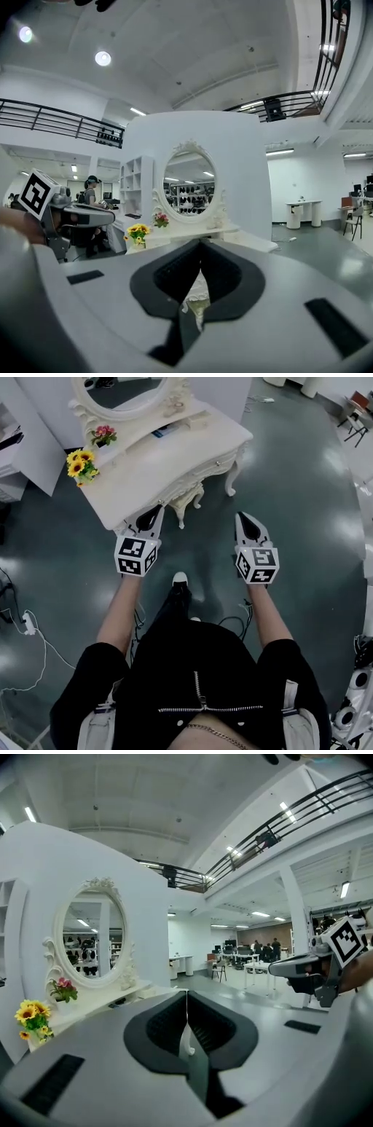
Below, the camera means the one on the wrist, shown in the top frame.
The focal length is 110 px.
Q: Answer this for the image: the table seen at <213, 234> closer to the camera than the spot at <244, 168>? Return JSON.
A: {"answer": true}
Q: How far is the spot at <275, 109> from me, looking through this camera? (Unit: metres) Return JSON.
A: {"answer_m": 2.058}
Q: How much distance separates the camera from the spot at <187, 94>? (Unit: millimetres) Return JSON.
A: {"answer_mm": 4384}
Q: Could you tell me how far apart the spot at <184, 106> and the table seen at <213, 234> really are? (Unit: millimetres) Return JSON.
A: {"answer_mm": 6184}
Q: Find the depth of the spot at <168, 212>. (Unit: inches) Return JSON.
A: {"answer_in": 33.2}
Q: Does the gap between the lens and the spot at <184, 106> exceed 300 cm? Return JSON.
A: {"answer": true}
